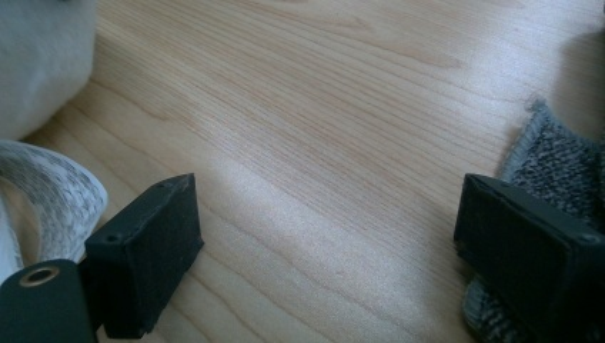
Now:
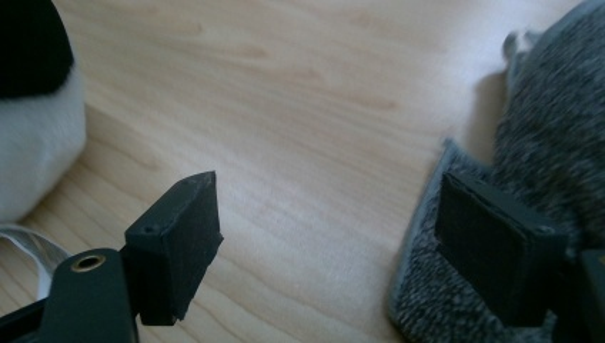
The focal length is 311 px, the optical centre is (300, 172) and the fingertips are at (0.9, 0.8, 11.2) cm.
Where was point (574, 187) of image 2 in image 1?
out of view
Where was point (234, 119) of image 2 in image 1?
[264, 68]
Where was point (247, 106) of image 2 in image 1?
[281, 55]
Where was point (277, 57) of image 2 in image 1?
[319, 2]
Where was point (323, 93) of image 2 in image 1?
[373, 46]
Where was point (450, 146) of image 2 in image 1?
[539, 112]
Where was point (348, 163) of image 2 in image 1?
[406, 127]
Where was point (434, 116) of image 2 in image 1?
[512, 79]
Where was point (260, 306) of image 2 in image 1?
[290, 298]
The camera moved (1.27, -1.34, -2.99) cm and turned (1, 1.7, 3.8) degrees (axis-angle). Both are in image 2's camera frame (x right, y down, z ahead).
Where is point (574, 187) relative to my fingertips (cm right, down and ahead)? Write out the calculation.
Match in image 1: out of view, so can't triangulate
Estimated depth ≈ 9.7 cm
Right of the camera = (x - centre x) × depth / focal length = (574 - 300) × 9.7 / 311 = 8.5 cm
Down from the camera = (y - centre y) × depth / focal length = (187 - 172) × 9.7 / 311 = 0.5 cm
Offset = (right, down, depth) - fingertips = (8.5, 0.5, 9.7) - (0.9, 0.8, 11.2) = (7.6, -0.3, -1.5) cm
Would the fingertips close on that exact spot? no
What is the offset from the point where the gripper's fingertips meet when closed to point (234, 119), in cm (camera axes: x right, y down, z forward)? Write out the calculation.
Match in image 1: (264, 68)
Lens distortion: small
With the camera's turn undone = (264, 68) rotated by (-1, -1.7, -3.8) degrees = (248, 76)
Parallax in y = 76 - 119 = -43 px
Pixels from centre = 76 - 172 = -96 px
Depth = (focal length × move down - pixels from centre × move ahead) / parallax = (311 × (-1.34) - (-96) × (-2.99)) / (-43) = (-416.74 - 287.04) / (-43) = -703.78 / (-43) = 16.4 cm
Right of the camera = (x - centre x) × depth / focal length = (234 - 300) × 16.4 / 311 = -3.5 cm
Down from the camera = (y - centre y) × depth / focal length = (119 - 172) × 16.4 / 311 = -2.8 cm
Offset = (right, down, depth) - fingertips = (-3.5, -2.8, 16.4) - (0.9, 0.8, 11.2) = (-4.4, -3.6, 5.2) cm
Would the fingertips close on that exact spot? no
